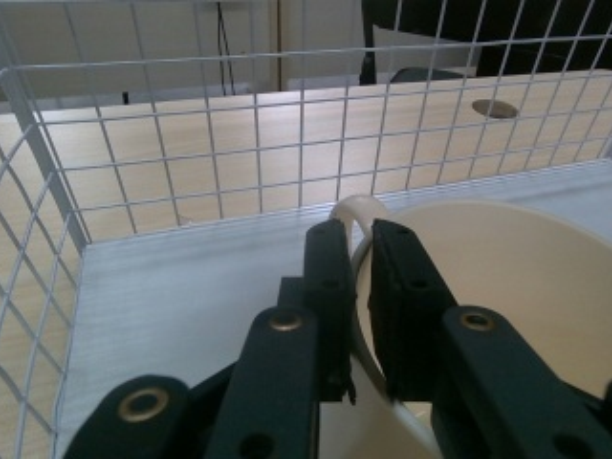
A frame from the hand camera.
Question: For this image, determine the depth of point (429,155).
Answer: 34.6 centimetres

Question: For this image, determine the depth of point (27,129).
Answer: 19.0 centimetres

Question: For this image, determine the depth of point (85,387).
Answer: 17.3 centimetres

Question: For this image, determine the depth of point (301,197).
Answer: 27.1 centimetres

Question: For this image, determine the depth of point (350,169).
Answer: 32.6 centimetres

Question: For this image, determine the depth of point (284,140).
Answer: 36.2 centimetres

